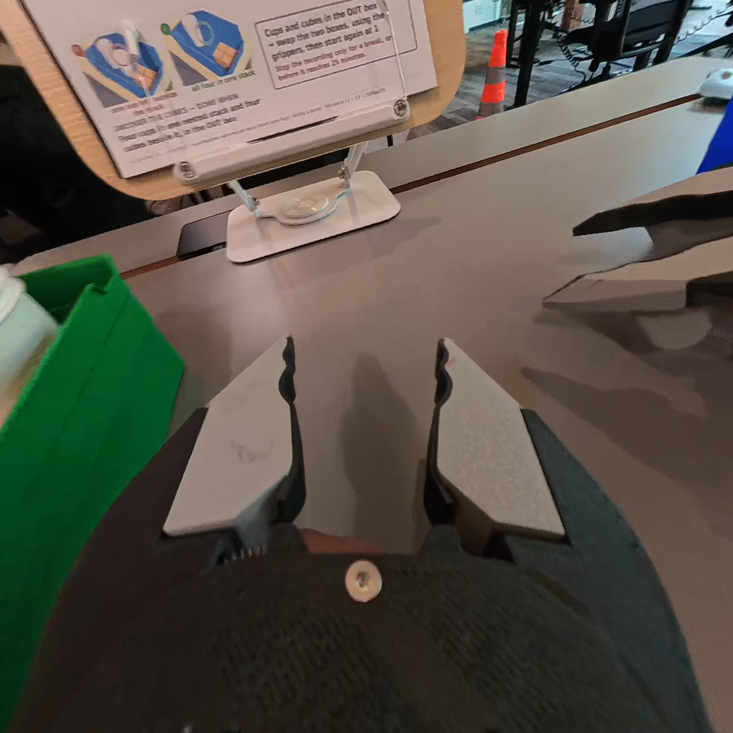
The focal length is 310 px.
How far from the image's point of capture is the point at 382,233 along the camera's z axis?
0.361 m

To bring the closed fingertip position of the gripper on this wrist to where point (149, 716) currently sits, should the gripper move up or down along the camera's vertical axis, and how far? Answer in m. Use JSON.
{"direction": "down", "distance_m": 0.057}

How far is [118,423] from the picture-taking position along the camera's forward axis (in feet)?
0.608

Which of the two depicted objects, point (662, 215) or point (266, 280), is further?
point (266, 280)

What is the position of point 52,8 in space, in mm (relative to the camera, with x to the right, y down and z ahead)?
(-214, -245, 210)

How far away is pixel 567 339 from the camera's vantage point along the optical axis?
0.228 metres

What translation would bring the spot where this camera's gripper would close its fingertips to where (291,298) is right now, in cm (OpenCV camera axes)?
(-7.6, -5.5, 16.1)

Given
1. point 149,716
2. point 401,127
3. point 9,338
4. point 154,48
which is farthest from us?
point 401,127

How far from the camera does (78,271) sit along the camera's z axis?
0.207 m

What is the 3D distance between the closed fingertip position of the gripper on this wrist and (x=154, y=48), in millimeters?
285

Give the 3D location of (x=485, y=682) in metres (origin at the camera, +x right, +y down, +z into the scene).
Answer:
(0.015, 0.041, 0.040)

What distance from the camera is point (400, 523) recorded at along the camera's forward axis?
0.172 meters

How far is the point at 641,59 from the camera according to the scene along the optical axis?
2.394 meters

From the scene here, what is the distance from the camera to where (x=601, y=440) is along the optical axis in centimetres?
18.1

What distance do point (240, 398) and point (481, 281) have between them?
0.830 ft

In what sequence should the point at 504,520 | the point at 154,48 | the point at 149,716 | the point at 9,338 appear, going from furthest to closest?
the point at 154,48, the point at 9,338, the point at 504,520, the point at 149,716

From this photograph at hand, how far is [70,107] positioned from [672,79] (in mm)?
824

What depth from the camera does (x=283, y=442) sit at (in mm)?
79

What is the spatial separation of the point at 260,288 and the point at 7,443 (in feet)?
0.792

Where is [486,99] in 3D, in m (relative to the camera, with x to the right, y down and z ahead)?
(0.583, -1.296, 1.493)

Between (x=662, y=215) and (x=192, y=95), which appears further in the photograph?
(x=192, y=95)

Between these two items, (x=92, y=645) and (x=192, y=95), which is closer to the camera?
(x=92, y=645)

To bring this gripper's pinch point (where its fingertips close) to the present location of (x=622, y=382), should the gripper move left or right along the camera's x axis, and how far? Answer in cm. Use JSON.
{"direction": "right", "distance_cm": 16.7}

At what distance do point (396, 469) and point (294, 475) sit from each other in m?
0.130

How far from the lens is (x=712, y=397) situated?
0.606 ft

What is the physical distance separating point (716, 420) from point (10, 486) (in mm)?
347

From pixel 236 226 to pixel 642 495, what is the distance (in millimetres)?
494
